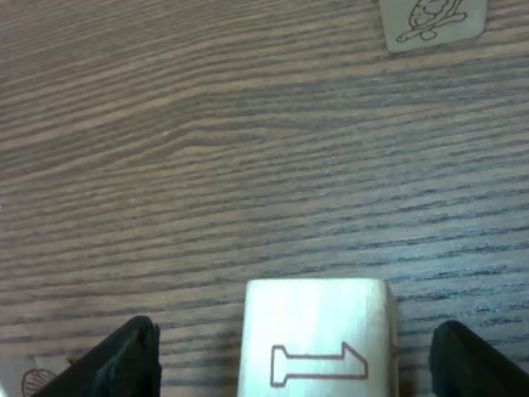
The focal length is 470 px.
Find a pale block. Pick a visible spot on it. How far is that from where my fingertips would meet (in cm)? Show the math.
Where the fingertips would meet: pixel (306, 342), depth: about 9.5 cm
Pale block: pixel (318, 360), depth: about 8.8 cm
Forward = object depth - fingertip depth = 8.8 - 9.5 = -0.7 cm
Right of the fingertips: about 0.2 cm
Down from the fingertips: about 0.1 cm
Total distance = sqrt(forward^2 + right^2 + down^2) = sqrt((-0.7)^2 + 0.2^2 + 0.1^2) = 0.7 cm
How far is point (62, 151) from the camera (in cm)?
16.7
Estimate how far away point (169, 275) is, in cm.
13.7
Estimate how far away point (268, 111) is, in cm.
15.1
